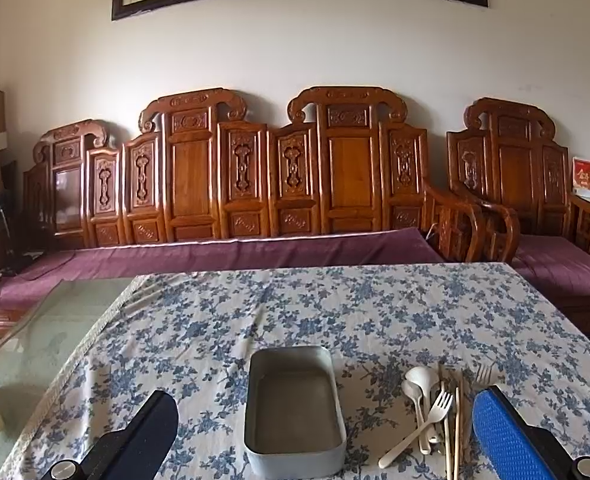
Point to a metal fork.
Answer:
(483, 374)

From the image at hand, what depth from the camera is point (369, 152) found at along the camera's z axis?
5.077ft

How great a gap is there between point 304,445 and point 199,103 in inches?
59.19

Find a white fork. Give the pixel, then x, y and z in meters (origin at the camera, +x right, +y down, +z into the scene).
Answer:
(424, 429), at (0.173, 0.253, 0.423)

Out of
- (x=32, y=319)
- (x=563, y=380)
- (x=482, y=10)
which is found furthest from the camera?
(x=482, y=10)

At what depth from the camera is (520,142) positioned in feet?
4.885

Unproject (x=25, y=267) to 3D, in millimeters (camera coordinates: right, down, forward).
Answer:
(-1341, 79, 1446)

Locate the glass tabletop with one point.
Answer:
[47, 324]

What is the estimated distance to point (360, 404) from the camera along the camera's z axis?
490 millimetres

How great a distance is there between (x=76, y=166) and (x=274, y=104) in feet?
3.423

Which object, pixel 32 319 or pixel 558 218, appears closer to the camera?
pixel 32 319

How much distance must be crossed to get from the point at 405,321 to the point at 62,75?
2.011m

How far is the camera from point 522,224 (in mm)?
1521

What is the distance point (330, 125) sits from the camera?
1545mm

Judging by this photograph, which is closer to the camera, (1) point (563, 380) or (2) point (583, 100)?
(1) point (563, 380)

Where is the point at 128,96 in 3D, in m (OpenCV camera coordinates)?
(-0.822, -0.724, 1.574)

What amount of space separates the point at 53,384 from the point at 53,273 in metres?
1.026

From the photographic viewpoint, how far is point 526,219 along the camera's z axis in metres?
1.518

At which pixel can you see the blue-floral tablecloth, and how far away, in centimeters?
(385, 318), 71.3 centimeters

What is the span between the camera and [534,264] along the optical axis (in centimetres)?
112.3

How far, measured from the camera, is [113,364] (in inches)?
23.63
